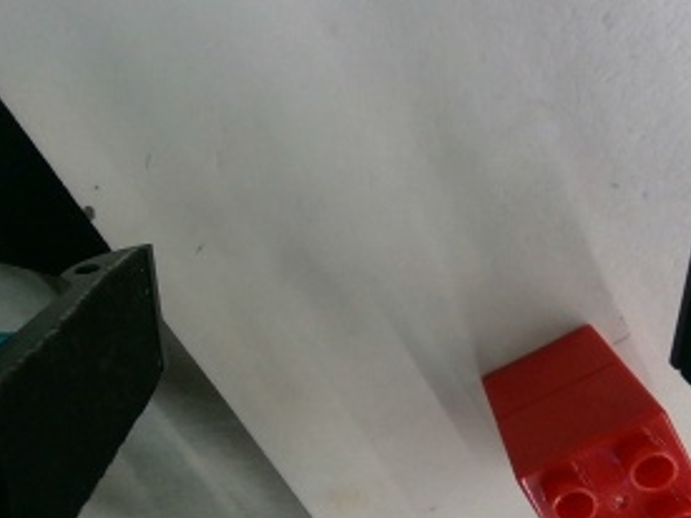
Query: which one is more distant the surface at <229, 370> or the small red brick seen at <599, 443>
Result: The surface at <229, 370>
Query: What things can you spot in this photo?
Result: A red toy brick, dark gripper fingers, a pale surface
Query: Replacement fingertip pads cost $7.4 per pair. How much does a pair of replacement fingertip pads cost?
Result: $7.4 per pair
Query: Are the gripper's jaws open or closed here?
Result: The gripper is open.
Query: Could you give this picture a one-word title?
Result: Reaching
